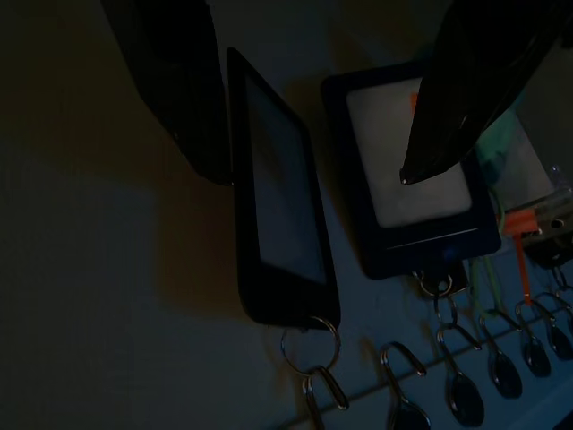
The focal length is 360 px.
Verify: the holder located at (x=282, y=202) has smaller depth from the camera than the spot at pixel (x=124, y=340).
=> nope
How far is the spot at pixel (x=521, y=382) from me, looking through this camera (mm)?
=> About 192 mm from the camera.
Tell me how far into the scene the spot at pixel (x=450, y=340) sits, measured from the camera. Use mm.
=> About 174 mm.
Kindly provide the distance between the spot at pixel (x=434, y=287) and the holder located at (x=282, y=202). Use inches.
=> Somewhere around 3.8 in.
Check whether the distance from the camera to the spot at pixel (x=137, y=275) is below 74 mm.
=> nope
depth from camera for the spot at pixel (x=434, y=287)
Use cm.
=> Looks like 17.4 cm.
